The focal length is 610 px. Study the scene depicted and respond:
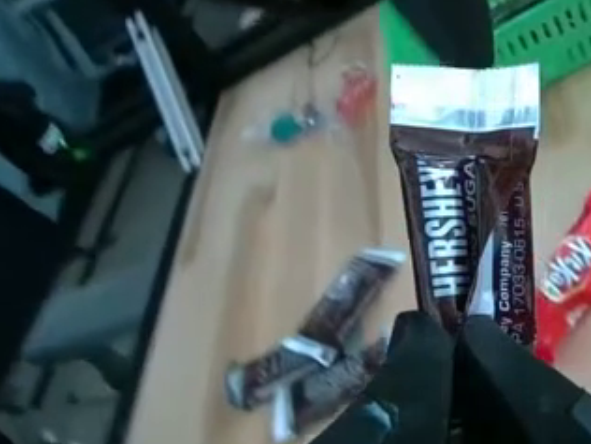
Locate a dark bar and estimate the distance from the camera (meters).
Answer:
(466, 220), 0.109 meters

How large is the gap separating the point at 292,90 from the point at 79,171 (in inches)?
12.84

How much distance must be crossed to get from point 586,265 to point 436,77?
0.546 feet

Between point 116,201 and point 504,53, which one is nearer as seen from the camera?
point 504,53

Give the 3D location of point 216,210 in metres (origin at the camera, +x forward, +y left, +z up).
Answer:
(0.511, 0.061, 0.009)

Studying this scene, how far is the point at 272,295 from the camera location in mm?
397

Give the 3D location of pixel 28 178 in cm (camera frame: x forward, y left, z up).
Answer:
(76.4, 29.9, 4.8)

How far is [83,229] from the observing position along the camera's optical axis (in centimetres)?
284.7

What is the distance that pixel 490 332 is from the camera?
0.091 metres

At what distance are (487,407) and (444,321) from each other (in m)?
0.029

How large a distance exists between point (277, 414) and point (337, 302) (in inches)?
2.60

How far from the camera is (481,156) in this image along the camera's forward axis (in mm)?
110

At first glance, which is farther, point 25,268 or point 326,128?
point 25,268

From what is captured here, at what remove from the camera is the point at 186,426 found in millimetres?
371

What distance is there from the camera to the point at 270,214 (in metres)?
0.457

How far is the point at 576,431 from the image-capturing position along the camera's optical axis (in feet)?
0.198

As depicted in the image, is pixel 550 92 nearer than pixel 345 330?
No

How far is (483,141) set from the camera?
0.110 m
